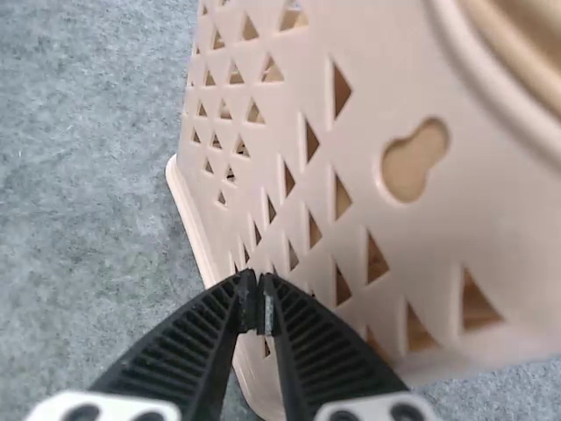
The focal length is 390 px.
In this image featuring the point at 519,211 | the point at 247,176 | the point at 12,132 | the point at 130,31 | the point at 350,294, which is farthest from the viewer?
the point at 130,31

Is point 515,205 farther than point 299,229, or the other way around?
point 299,229

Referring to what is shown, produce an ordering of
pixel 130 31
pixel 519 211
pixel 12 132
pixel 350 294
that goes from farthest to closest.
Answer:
pixel 130 31
pixel 12 132
pixel 350 294
pixel 519 211

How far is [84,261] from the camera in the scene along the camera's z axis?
175 mm

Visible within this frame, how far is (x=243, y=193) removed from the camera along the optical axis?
143 mm

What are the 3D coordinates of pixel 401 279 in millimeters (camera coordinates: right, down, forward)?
(23, 14, 82)

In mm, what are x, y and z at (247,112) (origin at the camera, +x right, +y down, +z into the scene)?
(-13, -32, 127)

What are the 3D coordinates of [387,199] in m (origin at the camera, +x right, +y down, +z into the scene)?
(0.021, -0.002, 0.082)

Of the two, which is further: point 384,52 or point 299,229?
point 299,229

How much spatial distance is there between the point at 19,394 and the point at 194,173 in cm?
11.0

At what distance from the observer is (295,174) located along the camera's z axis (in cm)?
10.8

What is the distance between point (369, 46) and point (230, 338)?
79mm

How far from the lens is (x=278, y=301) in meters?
0.11

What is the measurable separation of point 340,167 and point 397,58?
27 mm

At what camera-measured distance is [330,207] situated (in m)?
0.10

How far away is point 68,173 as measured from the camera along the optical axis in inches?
7.61

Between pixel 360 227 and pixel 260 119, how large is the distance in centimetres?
5.3

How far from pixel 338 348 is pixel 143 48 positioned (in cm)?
23.0

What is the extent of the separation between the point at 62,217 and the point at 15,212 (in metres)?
0.02

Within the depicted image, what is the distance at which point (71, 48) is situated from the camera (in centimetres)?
23.2

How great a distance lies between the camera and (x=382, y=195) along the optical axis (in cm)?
8.2

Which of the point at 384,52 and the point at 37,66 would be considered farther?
the point at 37,66

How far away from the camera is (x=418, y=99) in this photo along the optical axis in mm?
71
